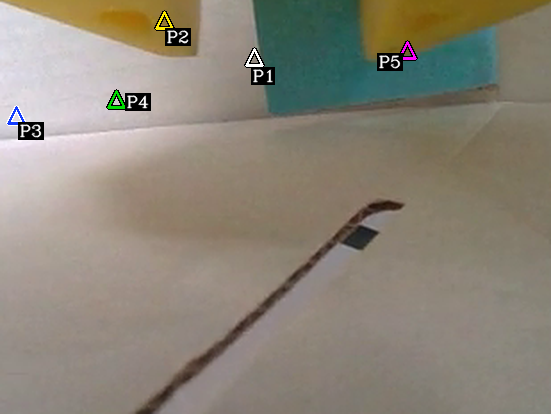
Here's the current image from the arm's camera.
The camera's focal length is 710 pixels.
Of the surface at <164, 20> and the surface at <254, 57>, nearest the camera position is the surface at <164, 20>.
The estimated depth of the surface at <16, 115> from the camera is 14.6 centimeters.
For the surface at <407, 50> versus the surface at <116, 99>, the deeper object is the surface at <116, 99>.
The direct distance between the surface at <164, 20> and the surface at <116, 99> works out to 5.5 centimeters.
